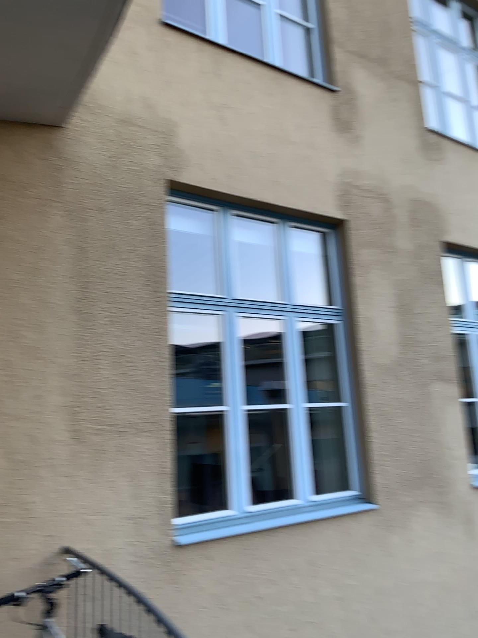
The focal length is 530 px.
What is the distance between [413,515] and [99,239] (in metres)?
3.41

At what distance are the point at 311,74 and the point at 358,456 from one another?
342 centimetres

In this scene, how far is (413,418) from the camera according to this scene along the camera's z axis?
187 inches

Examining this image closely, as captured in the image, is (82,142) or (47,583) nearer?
(47,583)

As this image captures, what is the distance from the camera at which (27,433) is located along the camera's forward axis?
300 cm

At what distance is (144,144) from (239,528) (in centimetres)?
277

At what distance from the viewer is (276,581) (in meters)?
3.66

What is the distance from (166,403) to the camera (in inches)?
138

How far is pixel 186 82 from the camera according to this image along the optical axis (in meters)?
4.11

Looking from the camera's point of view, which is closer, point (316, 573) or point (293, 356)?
point (316, 573)

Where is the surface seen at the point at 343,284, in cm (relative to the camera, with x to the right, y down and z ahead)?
(95, -25, 475)

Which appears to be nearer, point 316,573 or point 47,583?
point 47,583

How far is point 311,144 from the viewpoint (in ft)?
15.5

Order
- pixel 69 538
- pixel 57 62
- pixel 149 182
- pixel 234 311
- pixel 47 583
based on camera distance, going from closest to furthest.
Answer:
1. pixel 47 583
2. pixel 57 62
3. pixel 69 538
4. pixel 149 182
5. pixel 234 311

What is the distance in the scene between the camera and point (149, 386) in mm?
3455

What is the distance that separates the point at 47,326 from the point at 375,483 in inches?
114

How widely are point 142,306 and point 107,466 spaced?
103cm

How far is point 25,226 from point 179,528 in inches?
83.9

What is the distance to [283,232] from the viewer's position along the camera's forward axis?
4555 mm

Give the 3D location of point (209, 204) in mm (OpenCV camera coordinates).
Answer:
(-222, -831, 4090)

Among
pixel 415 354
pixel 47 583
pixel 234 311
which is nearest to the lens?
pixel 47 583

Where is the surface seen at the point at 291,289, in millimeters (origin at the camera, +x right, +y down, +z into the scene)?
(451, -194, 4480)

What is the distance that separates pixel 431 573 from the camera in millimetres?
4461
